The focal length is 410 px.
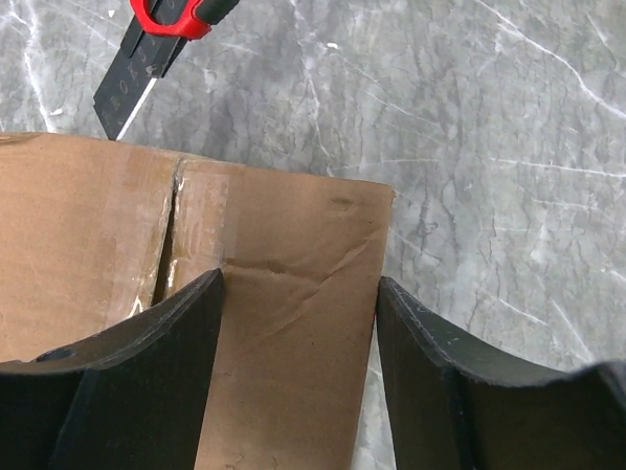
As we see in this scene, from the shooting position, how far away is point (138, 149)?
6.00 inches

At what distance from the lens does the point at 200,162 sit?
15.2 cm

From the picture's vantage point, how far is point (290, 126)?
0.856 ft

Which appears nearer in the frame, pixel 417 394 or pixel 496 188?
pixel 417 394

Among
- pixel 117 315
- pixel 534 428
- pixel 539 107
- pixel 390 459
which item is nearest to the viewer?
pixel 534 428

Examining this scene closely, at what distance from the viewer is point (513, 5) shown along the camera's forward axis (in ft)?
0.87

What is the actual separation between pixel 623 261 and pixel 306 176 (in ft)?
0.70

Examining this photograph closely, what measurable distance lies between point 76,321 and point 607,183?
290mm

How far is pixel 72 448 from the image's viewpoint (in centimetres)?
6.1

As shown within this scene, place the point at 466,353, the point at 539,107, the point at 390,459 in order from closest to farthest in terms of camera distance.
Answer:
the point at 466,353 → the point at 390,459 → the point at 539,107

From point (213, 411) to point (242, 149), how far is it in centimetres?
16.7

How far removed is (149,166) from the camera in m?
0.15

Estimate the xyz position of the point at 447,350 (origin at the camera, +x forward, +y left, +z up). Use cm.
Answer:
(8.0, -2.6, -2.3)

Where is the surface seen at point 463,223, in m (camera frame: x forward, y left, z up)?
(0.248, -0.091, 0.007)

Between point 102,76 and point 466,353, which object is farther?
point 102,76

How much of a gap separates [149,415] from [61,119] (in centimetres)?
25.5

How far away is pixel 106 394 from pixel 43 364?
0.01 metres

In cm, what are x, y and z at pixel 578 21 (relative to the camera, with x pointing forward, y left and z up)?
(26.2, -17.3, 13.9)

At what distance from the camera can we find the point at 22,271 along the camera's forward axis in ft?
0.48

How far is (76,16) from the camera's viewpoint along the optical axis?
27.9 cm

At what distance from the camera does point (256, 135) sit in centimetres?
26.1

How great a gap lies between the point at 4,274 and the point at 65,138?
54mm

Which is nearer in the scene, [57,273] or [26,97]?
[57,273]
